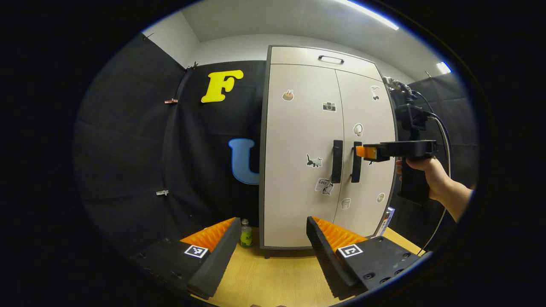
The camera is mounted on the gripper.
The handle @ x=330, y=59 vs the spot at x=226, y=125, which is nearer the lens?
The handle @ x=330, y=59.
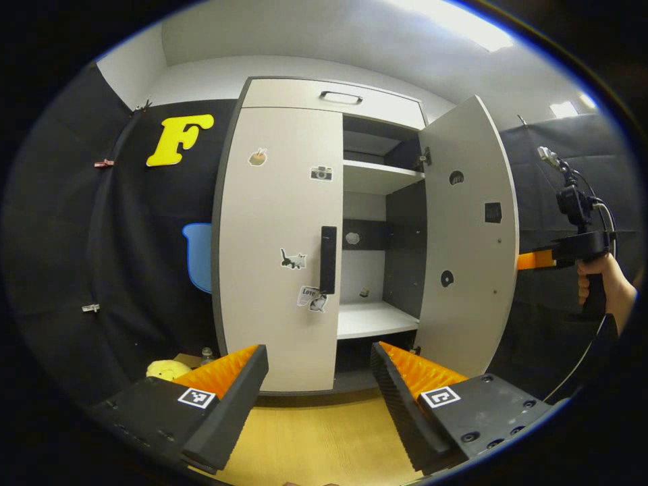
The spot at x=281, y=251 vs the spot at x=397, y=102, which is nearer the lens?
The spot at x=281, y=251.
